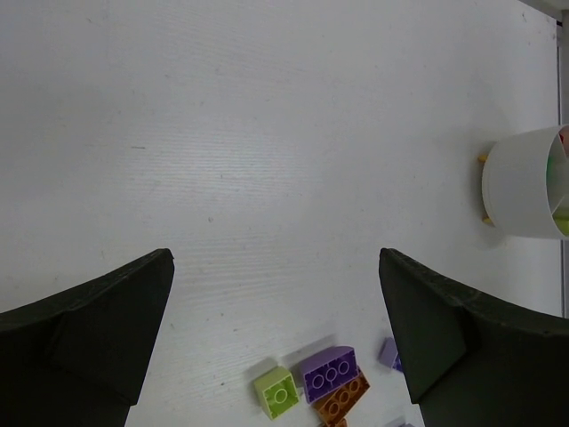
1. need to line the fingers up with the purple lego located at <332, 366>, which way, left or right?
right
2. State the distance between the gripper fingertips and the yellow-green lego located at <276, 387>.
21.7 centimetres
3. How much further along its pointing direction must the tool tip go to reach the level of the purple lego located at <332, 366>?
2.2 centimetres
